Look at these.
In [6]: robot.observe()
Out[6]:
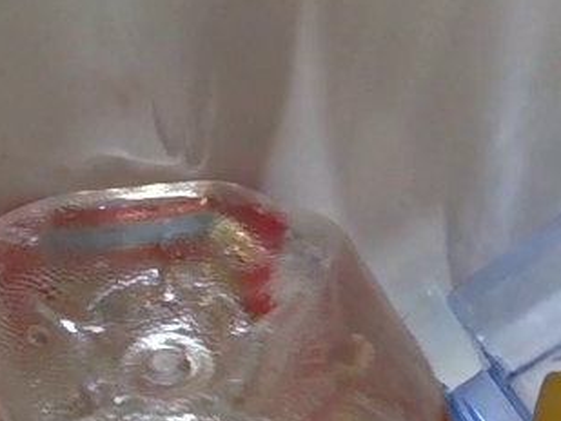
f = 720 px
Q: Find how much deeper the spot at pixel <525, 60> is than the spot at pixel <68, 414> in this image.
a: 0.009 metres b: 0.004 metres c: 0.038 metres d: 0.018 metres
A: c
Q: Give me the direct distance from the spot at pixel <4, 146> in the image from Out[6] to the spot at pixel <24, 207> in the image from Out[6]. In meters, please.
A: 0.010 metres
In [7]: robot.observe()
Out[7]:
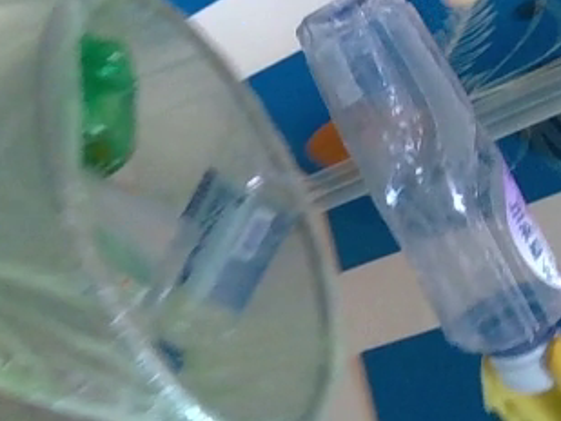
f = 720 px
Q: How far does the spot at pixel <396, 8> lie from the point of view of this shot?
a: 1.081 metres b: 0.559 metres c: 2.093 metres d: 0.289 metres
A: d
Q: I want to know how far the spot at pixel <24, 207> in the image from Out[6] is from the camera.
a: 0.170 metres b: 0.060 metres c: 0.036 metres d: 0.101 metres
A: d
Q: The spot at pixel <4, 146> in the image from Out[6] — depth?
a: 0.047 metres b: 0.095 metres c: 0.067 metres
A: b
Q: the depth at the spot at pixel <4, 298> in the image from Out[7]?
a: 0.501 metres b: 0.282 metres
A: b
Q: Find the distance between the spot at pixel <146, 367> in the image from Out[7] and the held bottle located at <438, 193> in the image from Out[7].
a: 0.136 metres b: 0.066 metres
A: a
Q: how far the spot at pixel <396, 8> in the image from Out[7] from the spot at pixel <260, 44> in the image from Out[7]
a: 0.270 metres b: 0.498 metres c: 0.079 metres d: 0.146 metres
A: b
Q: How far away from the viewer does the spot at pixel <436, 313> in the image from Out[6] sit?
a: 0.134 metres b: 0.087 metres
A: a
